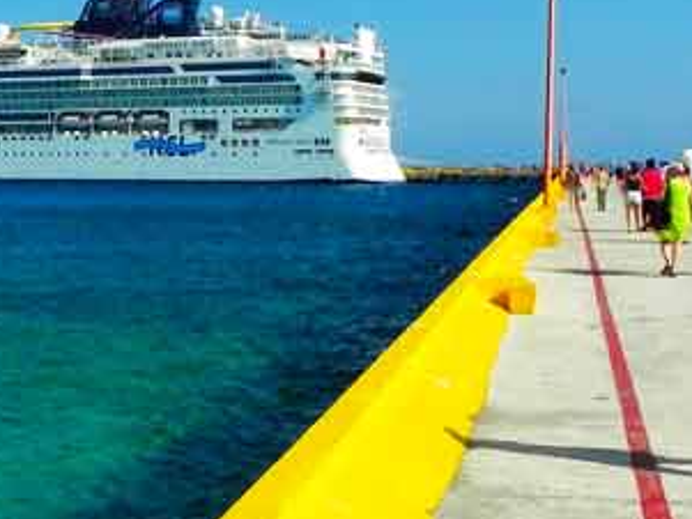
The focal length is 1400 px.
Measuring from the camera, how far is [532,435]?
25.6 feet

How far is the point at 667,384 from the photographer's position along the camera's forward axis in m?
9.54

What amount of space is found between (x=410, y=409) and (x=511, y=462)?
0.57 metres

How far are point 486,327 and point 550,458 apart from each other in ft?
13.2

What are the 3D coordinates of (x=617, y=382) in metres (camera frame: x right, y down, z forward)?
(1.78, 0.83, 9.56)

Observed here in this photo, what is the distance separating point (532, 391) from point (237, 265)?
2266 cm

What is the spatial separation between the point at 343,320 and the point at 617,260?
4.23 metres

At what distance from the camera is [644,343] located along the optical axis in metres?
11.7

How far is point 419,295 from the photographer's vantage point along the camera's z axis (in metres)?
24.3

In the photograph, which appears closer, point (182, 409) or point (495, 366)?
point (495, 366)

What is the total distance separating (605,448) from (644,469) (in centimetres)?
48

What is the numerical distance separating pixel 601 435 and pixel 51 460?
14.2ft

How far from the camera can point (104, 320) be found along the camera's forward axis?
65.5 feet

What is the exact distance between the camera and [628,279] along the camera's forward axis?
17.9 metres

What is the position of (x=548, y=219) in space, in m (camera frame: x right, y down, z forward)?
(4.16, -0.81, 30.01)

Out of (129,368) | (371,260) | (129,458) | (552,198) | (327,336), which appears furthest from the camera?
(552,198)

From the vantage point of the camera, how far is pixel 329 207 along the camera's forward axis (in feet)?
227

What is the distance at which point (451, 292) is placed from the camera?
12.9 meters

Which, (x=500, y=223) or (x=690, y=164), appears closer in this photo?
(x=690, y=164)

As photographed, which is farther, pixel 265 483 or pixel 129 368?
pixel 129 368

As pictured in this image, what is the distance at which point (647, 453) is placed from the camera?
24.0ft

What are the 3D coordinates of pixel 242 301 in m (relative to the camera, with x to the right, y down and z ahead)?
(-1.69, 0.70, 22.85)

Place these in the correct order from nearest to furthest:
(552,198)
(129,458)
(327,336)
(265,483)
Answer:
(265,483) → (129,458) → (327,336) → (552,198)
